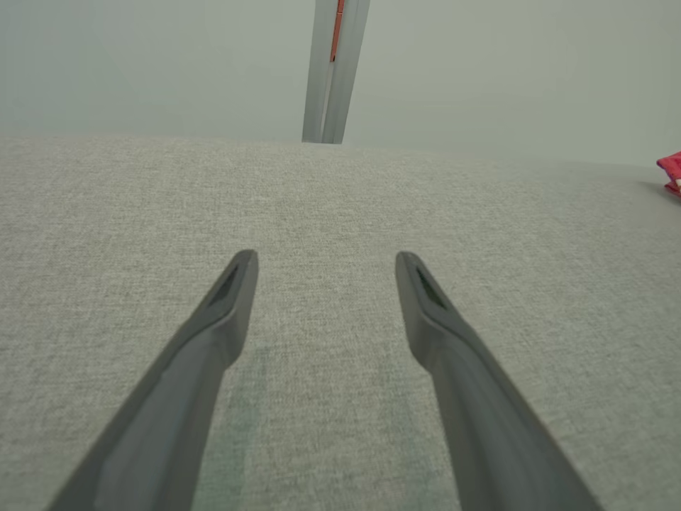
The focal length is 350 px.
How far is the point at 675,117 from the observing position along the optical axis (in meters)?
0.791

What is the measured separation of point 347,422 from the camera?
0.116 meters

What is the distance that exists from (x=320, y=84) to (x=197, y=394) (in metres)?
0.576

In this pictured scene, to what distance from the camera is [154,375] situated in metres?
0.065

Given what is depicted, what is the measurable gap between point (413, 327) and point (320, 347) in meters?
0.059

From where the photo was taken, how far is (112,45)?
0.438 metres

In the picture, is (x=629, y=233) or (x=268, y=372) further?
(x=629, y=233)

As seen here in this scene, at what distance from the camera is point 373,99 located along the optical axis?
1.944ft

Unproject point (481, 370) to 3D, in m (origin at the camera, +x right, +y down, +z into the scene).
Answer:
(0.027, 0.022, 0.069)

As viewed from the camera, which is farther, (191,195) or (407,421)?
(191,195)

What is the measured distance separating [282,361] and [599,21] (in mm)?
805

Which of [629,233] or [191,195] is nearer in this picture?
[191,195]

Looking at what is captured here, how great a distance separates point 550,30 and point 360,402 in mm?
729

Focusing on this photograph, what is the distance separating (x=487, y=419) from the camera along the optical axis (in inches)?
2.44

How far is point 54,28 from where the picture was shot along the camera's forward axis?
40.6cm

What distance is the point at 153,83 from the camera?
1.590 ft

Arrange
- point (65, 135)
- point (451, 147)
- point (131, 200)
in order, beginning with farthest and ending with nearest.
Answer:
point (451, 147) → point (65, 135) → point (131, 200)

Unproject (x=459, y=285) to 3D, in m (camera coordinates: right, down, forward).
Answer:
(0.059, 0.015, 0.176)

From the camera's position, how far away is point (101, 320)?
0.125 meters

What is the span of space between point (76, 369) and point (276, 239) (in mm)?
100

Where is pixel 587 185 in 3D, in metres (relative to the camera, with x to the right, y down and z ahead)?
(0.224, -0.064, 0.322)

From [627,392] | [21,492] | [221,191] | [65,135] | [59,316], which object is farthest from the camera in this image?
[65,135]
